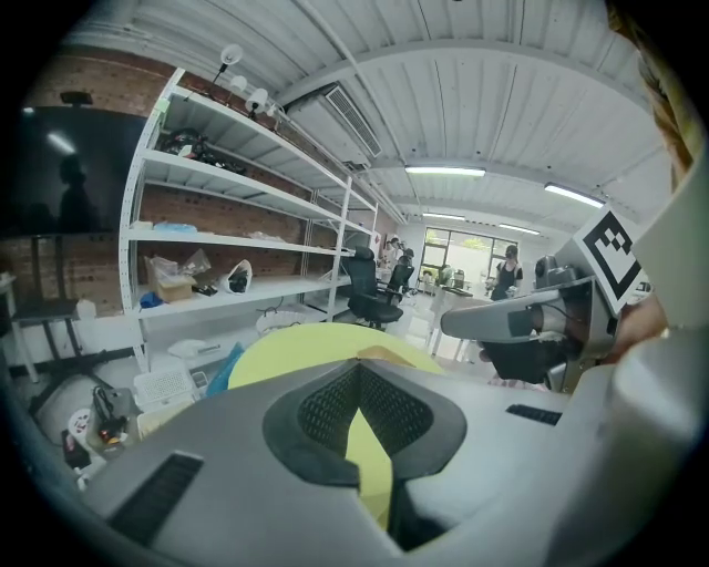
sensor-to-pixel [288, 351] distance (m): 0.5
more distant: pixel [398, 158] or pixel [271, 176]: pixel [398, 158]
3D distance between pixel [257, 245] and pixel [288, 351] (m): 1.0
lens-to-pixel [257, 245] distance (m): 1.1
pixel [237, 305]/pixel [479, 184] closer to camera: pixel [237, 305]
measured distance pixel [237, 305] to pixel [398, 158] (m): 3.4
depth to pixel [459, 161] (m): 2.1
